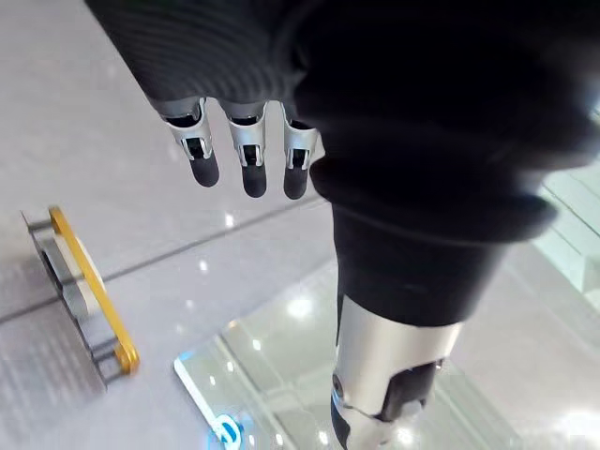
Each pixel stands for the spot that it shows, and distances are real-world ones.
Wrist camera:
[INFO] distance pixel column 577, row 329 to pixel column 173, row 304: 43.6 inches
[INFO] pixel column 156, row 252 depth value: 20.6 inches
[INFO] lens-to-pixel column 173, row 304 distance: 19.4 inches
